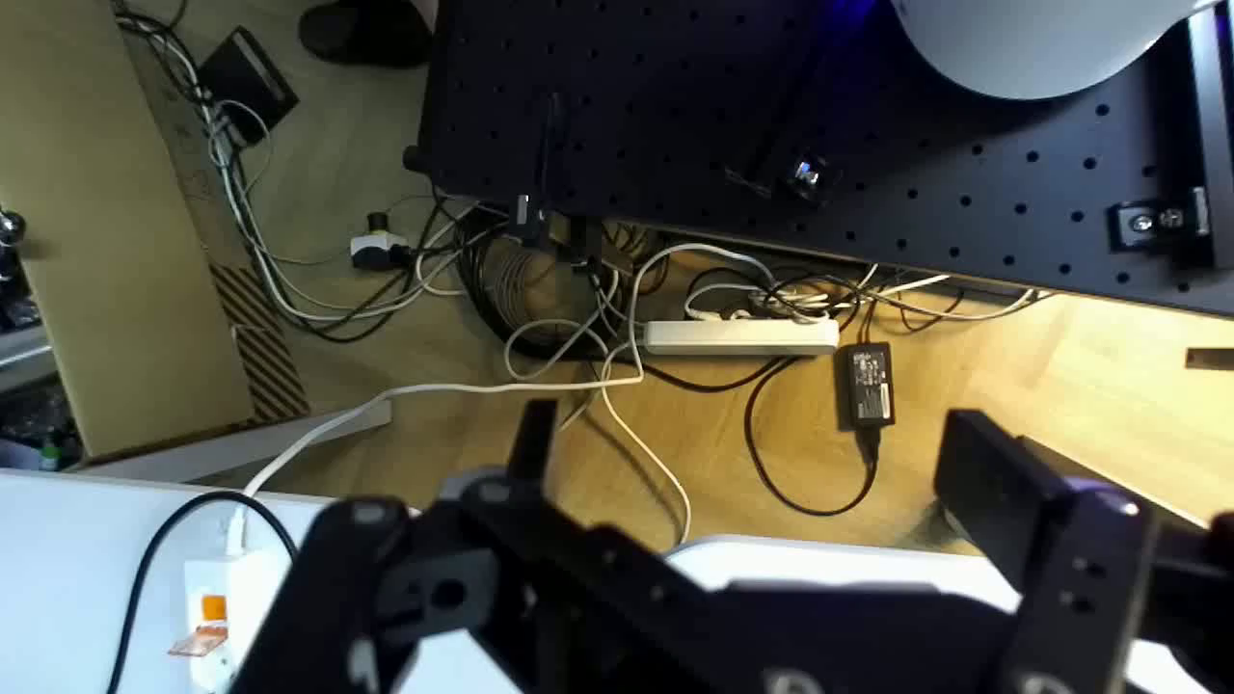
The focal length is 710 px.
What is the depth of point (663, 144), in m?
0.53
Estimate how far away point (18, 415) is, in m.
1.09
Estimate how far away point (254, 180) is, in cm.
139.8
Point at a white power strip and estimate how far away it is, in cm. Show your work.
Pixel: (705, 338)
Edges: (645, 337), (838, 337)
Apparent span = 838 - 645 = 193 px
Real span ≈ 29.8 cm
Depth = focal length · real span / apparent span = 710 · 29.8 / 193 = 109.6 cm
